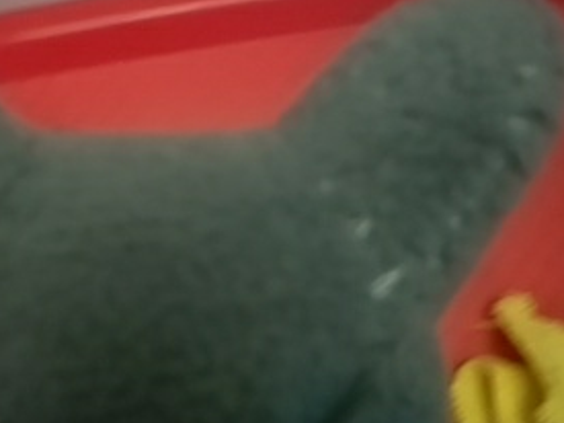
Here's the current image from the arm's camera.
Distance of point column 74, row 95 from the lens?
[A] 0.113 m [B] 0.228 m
B
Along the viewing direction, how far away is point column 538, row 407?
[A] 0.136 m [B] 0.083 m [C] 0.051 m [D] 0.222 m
D
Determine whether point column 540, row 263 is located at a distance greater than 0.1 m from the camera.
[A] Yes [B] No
A
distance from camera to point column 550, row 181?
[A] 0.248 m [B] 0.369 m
A
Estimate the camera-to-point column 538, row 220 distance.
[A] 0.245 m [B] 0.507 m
A
